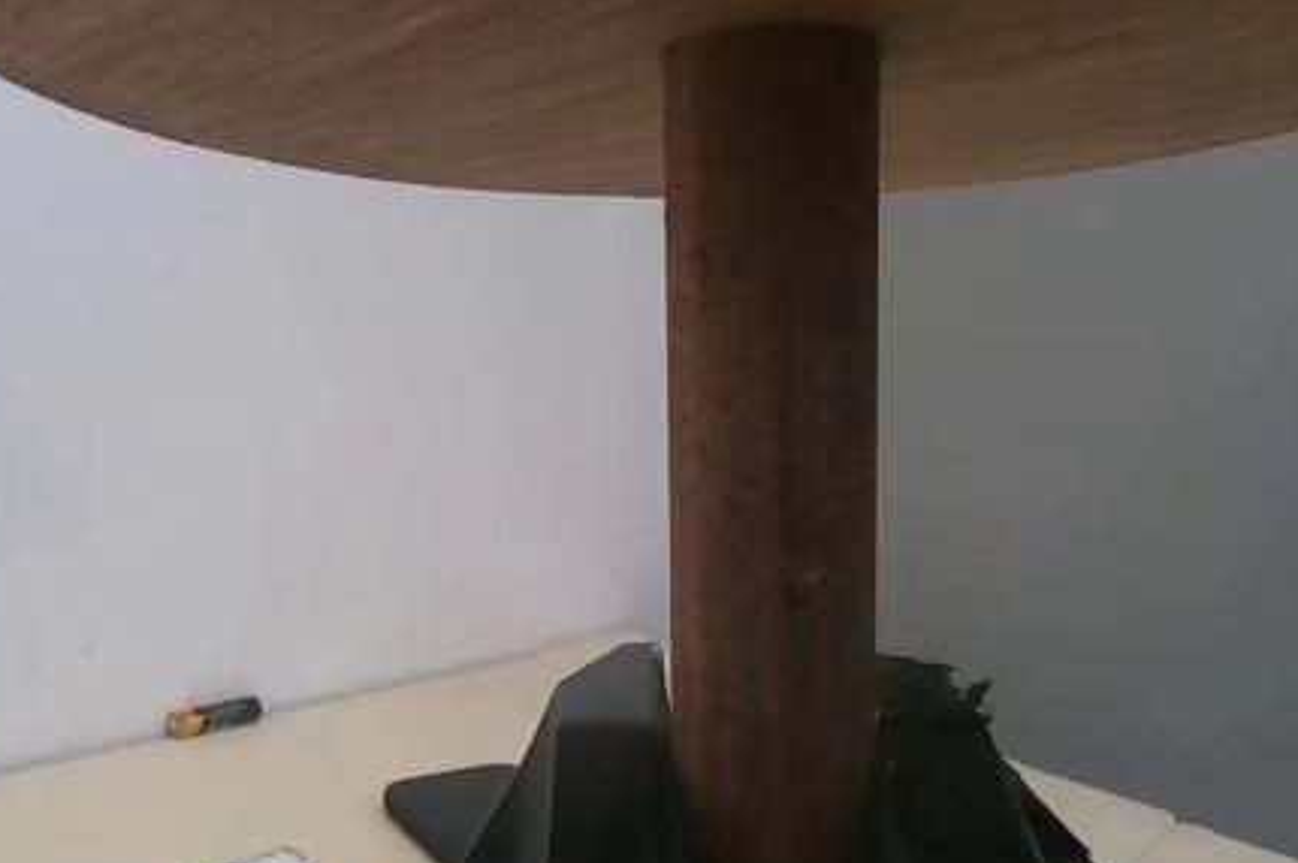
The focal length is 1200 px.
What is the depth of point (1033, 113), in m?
0.092
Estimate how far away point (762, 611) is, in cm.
6.9
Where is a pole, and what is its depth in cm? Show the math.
Location: (777, 387)
Edges: (671, 657), (873, 657)
Apparent span = 873 - 671 = 202 px
Physical span: about 1.2 cm
Distance = focal length * physical span / apparent span = 1200 * 1.2 / 202 = 7.1 cm
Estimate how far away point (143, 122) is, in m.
0.098
